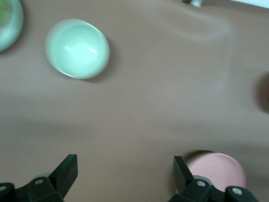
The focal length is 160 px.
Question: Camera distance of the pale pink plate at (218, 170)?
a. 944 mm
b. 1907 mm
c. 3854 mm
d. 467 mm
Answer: d

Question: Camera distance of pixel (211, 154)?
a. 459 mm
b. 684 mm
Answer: a

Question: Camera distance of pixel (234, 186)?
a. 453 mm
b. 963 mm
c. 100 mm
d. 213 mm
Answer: c

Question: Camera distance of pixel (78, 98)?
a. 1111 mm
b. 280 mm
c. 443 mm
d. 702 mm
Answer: c

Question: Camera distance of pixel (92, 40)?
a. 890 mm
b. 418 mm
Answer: b

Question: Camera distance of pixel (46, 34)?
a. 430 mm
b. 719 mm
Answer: a

